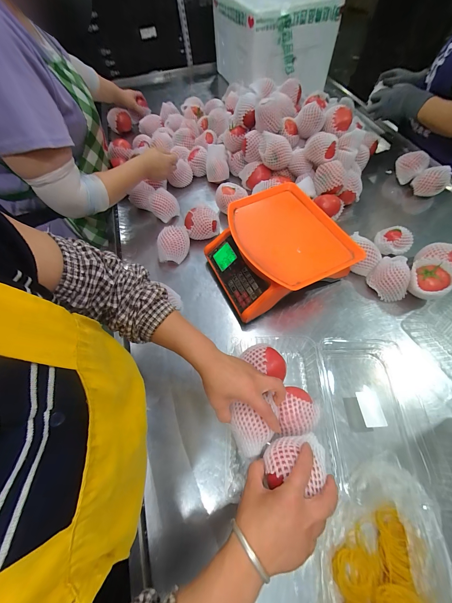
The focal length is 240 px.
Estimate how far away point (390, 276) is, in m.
0.529
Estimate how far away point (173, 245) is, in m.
0.619
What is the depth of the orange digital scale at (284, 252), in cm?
58.1
